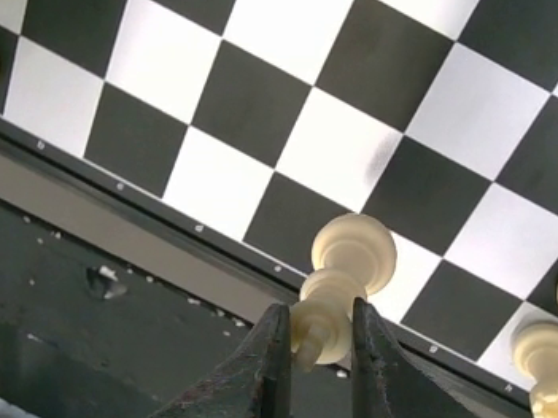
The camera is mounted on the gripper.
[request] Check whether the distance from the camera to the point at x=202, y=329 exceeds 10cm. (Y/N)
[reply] Y
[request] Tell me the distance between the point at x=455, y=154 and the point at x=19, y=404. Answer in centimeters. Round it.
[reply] It comes to 27cm.
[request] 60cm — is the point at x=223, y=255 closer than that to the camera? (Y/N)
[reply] Y
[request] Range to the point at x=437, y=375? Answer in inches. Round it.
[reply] Somewhere near 10in.
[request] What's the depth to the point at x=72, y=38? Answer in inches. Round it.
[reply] Roughly 9in from the viewpoint.
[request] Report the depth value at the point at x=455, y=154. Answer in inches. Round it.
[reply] Roughly 8in from the viewpoint.
